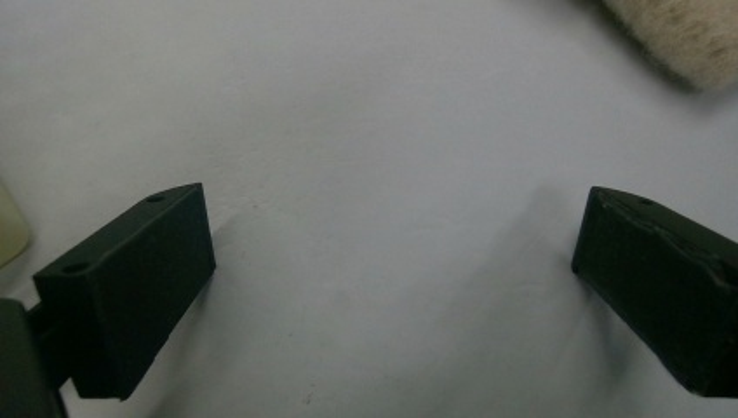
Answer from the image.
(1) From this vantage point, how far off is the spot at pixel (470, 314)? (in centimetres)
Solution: Close to 9.3cm.
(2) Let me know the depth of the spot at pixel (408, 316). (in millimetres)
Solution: It's roughly 93mm from the lens.
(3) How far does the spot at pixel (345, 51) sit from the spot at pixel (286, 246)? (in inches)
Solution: 2.8in or so.
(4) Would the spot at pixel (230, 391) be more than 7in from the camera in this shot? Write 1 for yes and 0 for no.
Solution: 0
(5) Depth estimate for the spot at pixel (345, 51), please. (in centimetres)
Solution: Roughly 12.9cm from the viewpoint.
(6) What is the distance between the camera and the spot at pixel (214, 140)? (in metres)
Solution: Depth: 0.113m.
